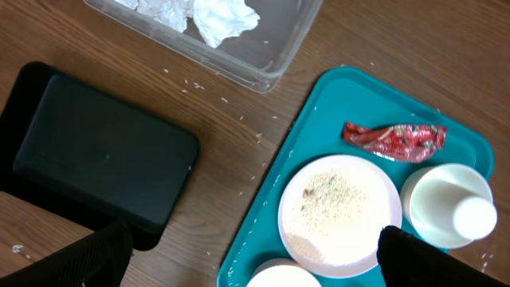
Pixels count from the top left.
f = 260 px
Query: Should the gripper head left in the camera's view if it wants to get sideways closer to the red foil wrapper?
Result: no
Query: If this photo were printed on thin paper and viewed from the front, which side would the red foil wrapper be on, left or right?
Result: right
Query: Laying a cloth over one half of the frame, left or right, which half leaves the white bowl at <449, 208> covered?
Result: right
